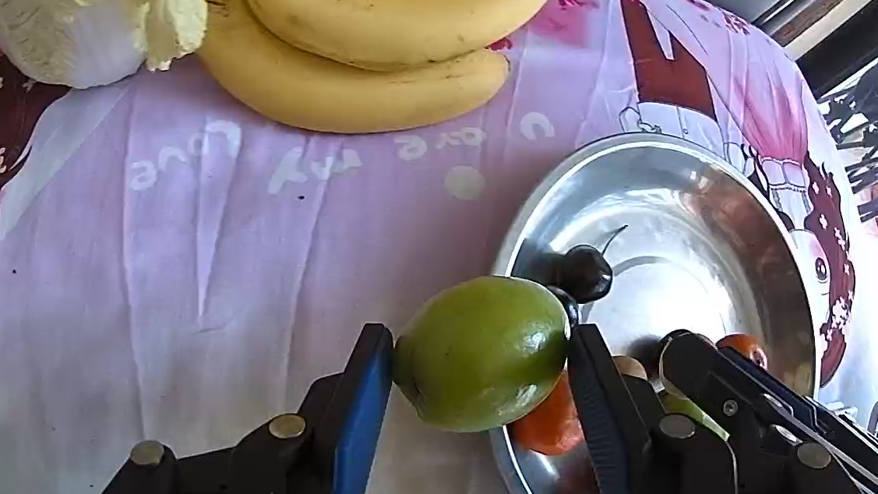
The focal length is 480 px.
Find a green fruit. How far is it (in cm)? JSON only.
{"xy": [476, 359], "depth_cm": 10.5}
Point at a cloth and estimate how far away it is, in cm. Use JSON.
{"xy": [177, 261], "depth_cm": 17.1}
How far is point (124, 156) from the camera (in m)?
0.17
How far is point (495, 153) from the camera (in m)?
0.24
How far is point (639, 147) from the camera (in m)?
0.24
